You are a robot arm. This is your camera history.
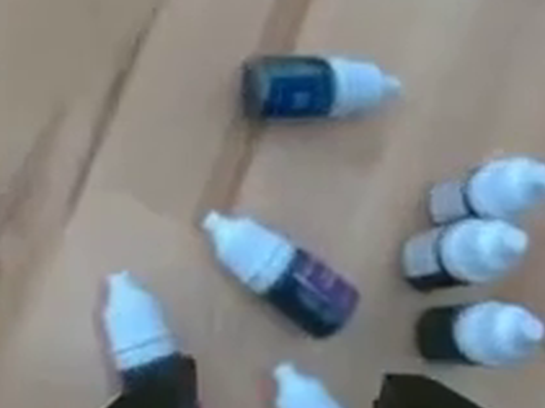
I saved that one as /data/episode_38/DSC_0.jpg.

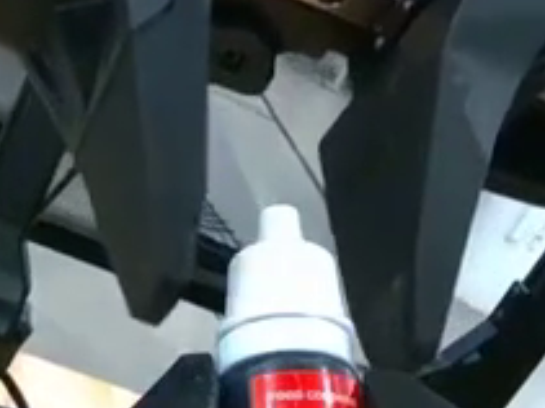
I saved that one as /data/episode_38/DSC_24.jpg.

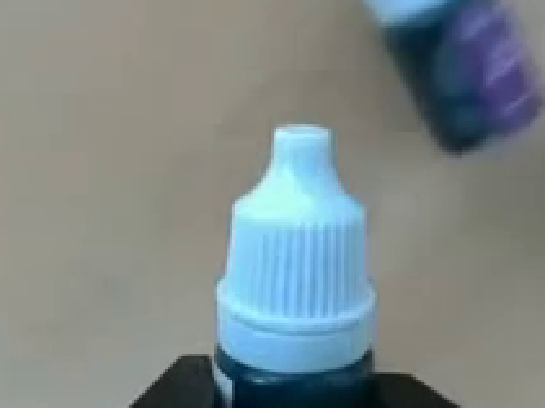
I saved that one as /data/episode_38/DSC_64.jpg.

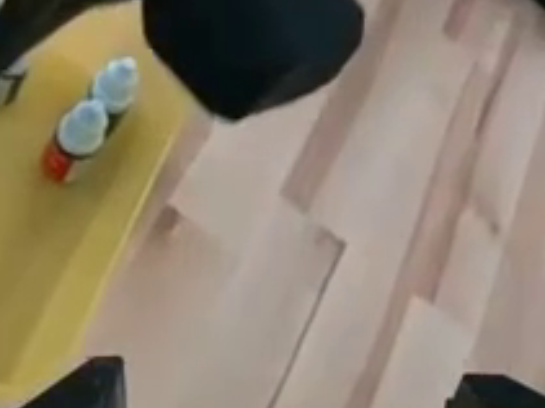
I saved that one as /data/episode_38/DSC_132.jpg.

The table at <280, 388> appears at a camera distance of 36.9 cm.
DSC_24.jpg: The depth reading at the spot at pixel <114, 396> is 74.0 cm.
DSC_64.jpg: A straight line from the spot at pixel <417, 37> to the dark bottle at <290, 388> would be 6.1 cm long.
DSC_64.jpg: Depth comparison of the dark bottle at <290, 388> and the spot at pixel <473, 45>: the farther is the spot at pixel <473, 45>.
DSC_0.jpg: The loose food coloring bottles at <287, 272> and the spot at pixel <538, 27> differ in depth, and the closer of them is the loose food coloring bottles at <287, 272>.
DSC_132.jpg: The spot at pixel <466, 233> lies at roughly 47.1 cm from the camera.
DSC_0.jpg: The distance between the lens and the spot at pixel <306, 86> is 24.6 cm.
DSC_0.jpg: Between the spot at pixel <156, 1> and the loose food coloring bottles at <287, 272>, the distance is 9.1 cm.
